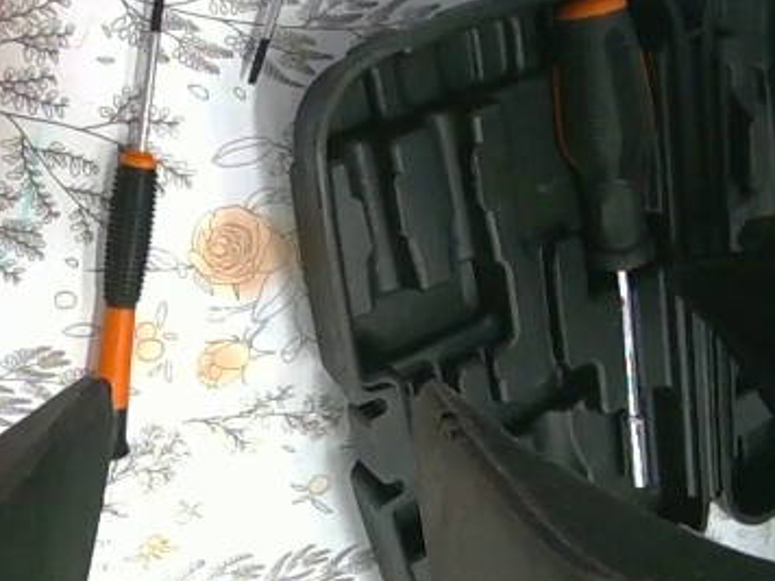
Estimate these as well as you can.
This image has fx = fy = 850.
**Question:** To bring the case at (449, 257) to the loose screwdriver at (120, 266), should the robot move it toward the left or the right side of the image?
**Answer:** Left

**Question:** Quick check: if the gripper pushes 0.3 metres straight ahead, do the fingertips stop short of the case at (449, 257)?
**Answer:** No

